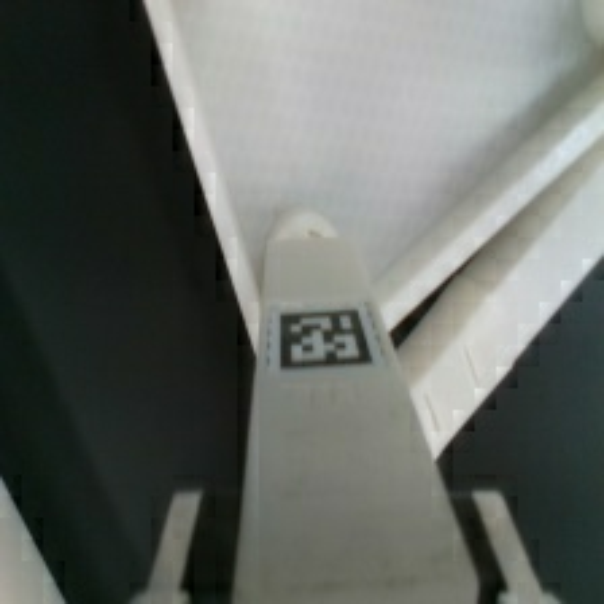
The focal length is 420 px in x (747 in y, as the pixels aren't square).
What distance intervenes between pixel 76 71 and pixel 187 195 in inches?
2.05

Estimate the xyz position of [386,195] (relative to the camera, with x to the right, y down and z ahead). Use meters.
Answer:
(0.037, -0.026, 0.196)

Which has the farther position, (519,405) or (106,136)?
(519,405)

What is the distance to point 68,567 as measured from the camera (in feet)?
0.652

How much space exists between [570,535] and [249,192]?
0.197m

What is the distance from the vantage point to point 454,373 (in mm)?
180

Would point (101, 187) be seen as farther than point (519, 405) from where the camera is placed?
No

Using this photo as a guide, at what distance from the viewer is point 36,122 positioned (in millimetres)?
178

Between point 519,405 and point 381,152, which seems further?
point 519,405

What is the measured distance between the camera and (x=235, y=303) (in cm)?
19.5

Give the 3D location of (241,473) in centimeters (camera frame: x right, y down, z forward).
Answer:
(-3.1, 4.7, 20.3)

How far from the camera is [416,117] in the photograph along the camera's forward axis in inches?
7.61

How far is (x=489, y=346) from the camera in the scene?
18.1 centimetres

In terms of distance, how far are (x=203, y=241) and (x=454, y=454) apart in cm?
13.6

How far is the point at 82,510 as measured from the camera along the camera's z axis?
0.197 m

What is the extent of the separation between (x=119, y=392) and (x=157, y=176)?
0.058m

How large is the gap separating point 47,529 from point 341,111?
171 mm

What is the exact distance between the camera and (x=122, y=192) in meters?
0.184

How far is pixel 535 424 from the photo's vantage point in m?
0.219

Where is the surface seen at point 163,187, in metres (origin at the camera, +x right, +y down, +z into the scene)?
(-0.062, -0.027, 0.186)
